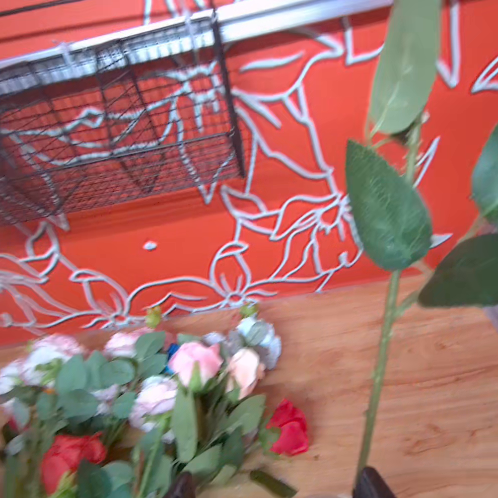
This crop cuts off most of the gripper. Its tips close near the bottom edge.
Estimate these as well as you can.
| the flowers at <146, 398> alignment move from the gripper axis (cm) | left: 15, then down: 20 |
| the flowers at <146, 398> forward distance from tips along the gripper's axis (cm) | 24 |
